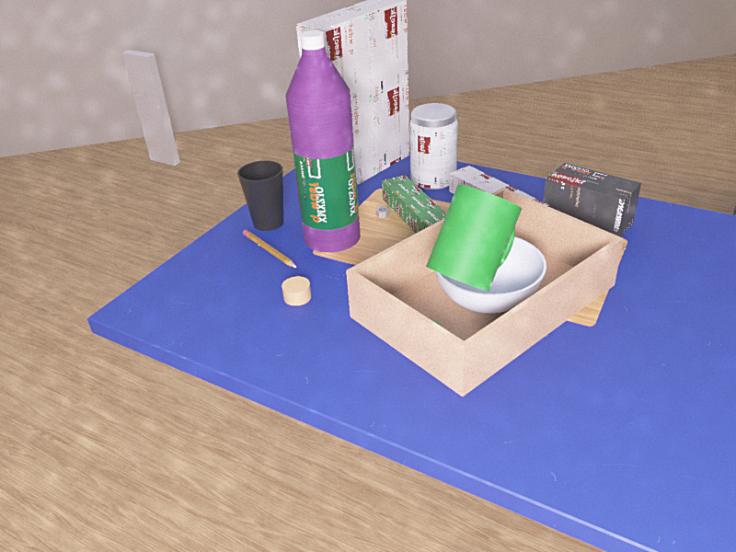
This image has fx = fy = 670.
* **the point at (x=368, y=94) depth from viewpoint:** 1124 millimetres.
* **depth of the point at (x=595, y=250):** 905 millimetres.
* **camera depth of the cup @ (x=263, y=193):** 1030 millimetres.
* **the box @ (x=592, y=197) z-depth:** 988 millimetres.
